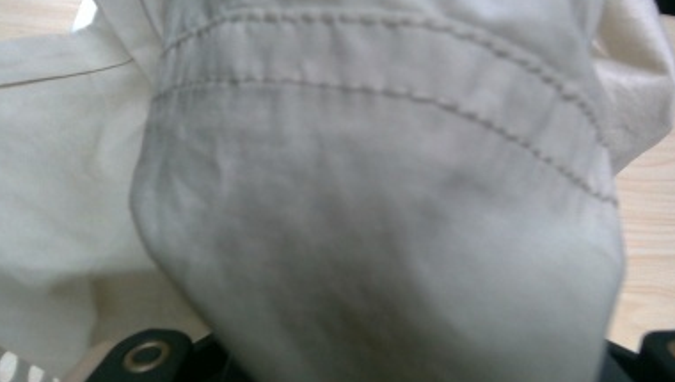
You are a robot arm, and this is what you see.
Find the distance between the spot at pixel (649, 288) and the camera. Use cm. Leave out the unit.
25.2
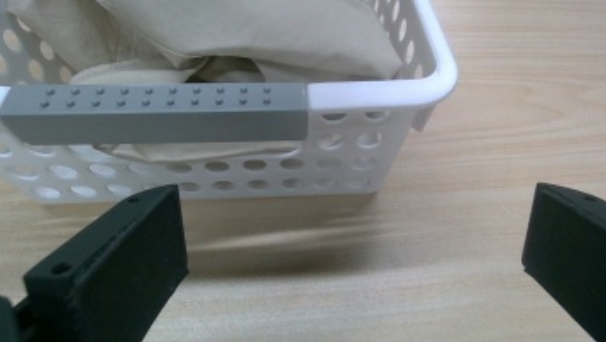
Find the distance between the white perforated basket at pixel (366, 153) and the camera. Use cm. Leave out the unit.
13.9
